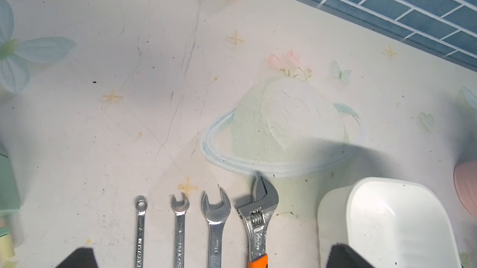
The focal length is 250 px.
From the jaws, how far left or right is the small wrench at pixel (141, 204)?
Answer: 3.0 inches left
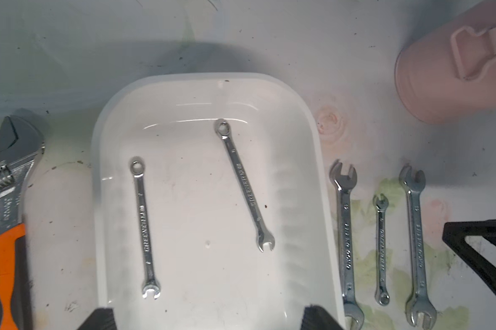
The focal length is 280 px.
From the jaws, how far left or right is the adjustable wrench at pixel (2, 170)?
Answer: 6.4 inches left
